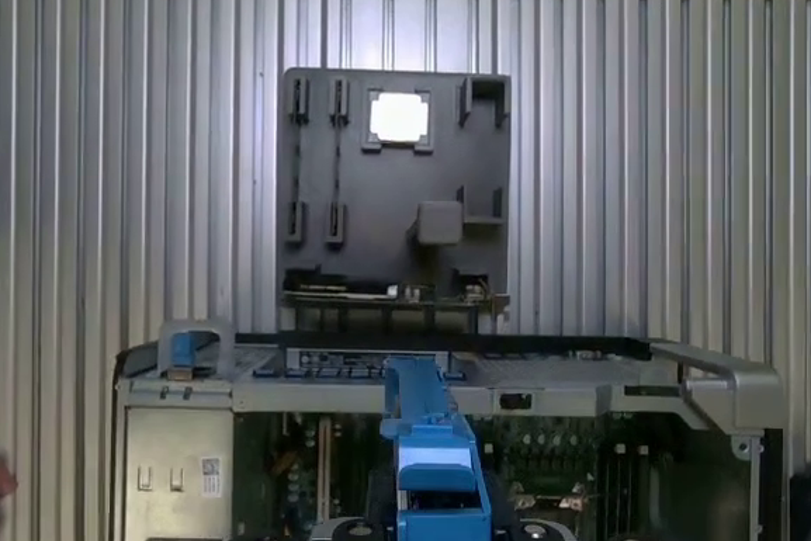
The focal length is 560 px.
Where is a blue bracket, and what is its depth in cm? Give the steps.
Position in the image: (442, 493)
Endpoints: (397, 484), (482, 475)
Size in the image = √((482 - 397)² + (484 - 475)²) = 85 px
Real size ≈ 1.8 cm
Distance = focal length · real size / size in the image = 560 · 1.8 / 85 = 11.9 cm
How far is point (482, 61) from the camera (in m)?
0.508
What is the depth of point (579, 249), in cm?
50.7
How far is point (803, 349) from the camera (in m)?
0.509
